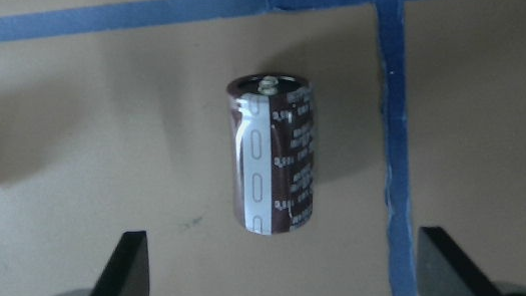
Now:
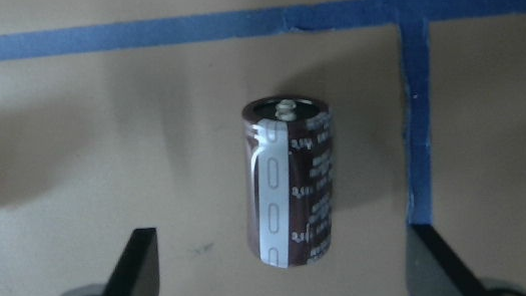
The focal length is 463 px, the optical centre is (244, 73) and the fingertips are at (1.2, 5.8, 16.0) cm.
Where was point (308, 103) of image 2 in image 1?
[290, 80]
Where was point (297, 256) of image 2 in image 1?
[279, 223]
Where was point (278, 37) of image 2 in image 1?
[261, 17]
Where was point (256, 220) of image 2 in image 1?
[242, 190]
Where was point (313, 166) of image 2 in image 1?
[293, 137]
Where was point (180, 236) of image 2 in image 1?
[171, 210]
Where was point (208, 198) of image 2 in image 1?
[197, 172]
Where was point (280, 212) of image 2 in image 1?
[263, 181]
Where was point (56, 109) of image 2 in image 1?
[49, 89]
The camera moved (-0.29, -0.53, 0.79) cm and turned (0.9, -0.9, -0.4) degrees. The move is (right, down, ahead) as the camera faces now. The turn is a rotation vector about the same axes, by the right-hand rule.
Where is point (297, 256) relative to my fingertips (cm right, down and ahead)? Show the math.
Match in image 1: (279, 223)
Lens distortion: small
Without the rotation = (279, 223) rotated by (-0.9, 0.9, 0.4) degrees = (285, 232)
Parallax in y = 232 - 256 = -24 px
Pixels from centre = 232 - 73 = 159 px
Depth = (focal length * move down - pixels from centre * move ahead) / parallax = (463 * (-0.53) - 159 * 0.79) / (-24) = (-245.39 - 125.61) / (-24) = -371 / (-24) = 15.5 cm
Right of the camera = (x - centre x) * depth / focal length = (297 - 244) * 15.5 / 463 = 1.8 cm
Down from the camera = (y - centre y) * depth / focal length = (256 - 73) * 15.5 / 463 = 6.1 cm
From the fingertips = (right, down, depth) - fingertips = (1.8, 6.1, 15.5) - (1.2, 5.8, 16.0) = (0.6, 0.3, -0.5) cm
Would the fingertips close on that exact spot? yes
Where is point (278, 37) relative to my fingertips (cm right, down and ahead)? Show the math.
Match in image 1: (261, 17)
Lens distortion: small
Without the rotation = (261, 17) rotated by (-0.9, 0.9, 0.4) degrees = (269, 24)
Parallax in y = 24 - 37 = -13 px
Pixels from centre = 24 - 73 = -49 px
Depth = (focal length * move down - pixels from centre * move ahead) / parallax = (463 * (-0.53) - (-49) * 0.79) / (-13) = (-245.39 - (-38.71)) / (-13) = -206.68 / (-13) = 15.9 cm
Right of the camera = (x - centre x) * depth / focal length = (278 - 244) * 15.9 / 463 = 1.2 cm
Down from the camera = (y - centre y) * depth / focal length = (37 - 73) * 15.9 / 463 = -1.2 cm
From the fingertips = (right, down, depth) - fingertips = (1.2, -1.2, 15.9) - (1.2, 5.8, 16.0) = (0.0, -7.0, -0.1) cm
Would the fingertips close on that exact spot? no
